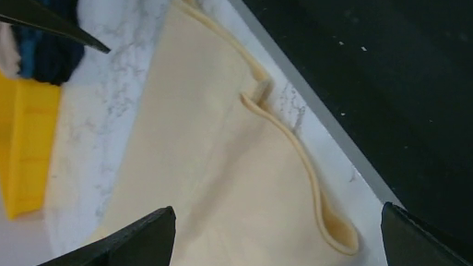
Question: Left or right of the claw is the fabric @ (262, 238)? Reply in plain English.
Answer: The fabric @ (262, 238)? left.

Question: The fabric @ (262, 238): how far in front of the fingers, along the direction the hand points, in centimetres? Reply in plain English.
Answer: The fabric @ (262, 238): 4.9cm.

